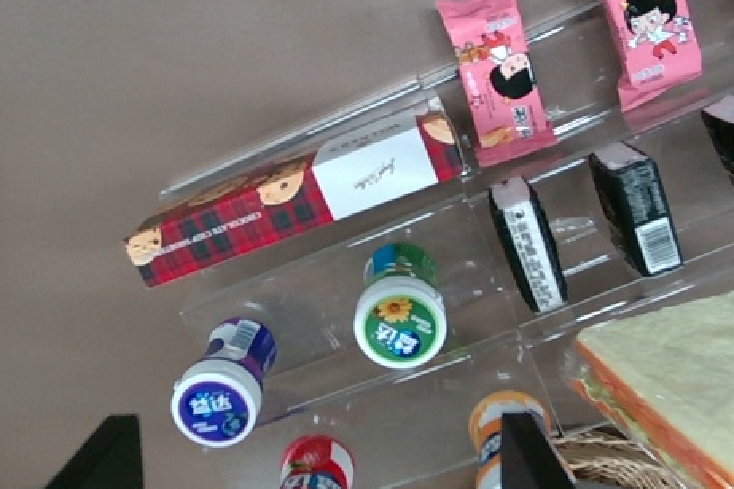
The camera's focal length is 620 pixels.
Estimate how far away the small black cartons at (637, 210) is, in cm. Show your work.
Real size ≈ 8.4 cm
Edges: (615, 143), (658, 273)
Size in pixels = √((658 − 615)² + (273 − 143)²) = 137 px
Distance from the camera = focal length × real size ÷ size in pixels = 620 × 8.4 ÷ 137 = 38.0 cm
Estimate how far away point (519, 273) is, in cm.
37.9
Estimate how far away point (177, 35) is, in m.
0.493
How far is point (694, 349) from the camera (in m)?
0.329
